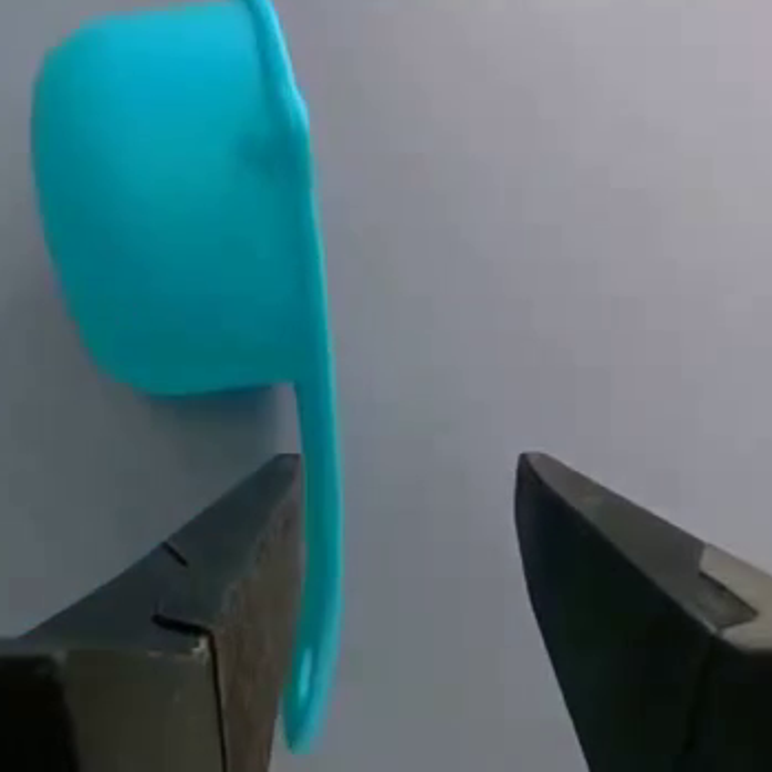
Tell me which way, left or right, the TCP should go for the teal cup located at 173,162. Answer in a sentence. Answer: Compared with the jaws, the teal cup located at 173,162 is off to the left.
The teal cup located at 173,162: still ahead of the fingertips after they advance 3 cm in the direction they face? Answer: no
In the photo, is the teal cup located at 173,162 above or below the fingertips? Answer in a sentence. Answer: The teal cup located at 173,162 appears above the fingertips in the photo.
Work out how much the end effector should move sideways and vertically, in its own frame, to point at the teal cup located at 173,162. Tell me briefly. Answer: The gripper should go 3.7 cm left and 4.7 cm up.
